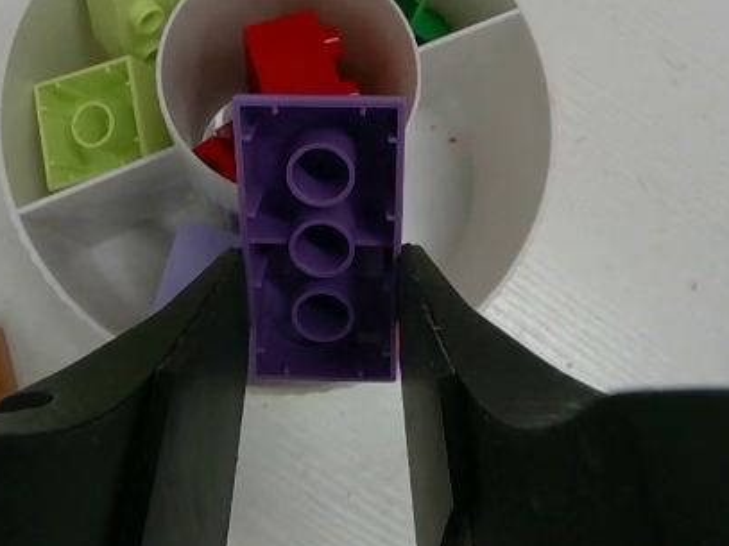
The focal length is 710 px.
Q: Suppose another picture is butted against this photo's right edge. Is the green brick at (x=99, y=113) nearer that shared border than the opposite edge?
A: no
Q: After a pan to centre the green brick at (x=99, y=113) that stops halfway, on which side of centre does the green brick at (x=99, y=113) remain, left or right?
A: left
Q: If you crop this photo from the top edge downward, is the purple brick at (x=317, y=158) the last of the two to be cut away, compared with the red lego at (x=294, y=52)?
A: yes
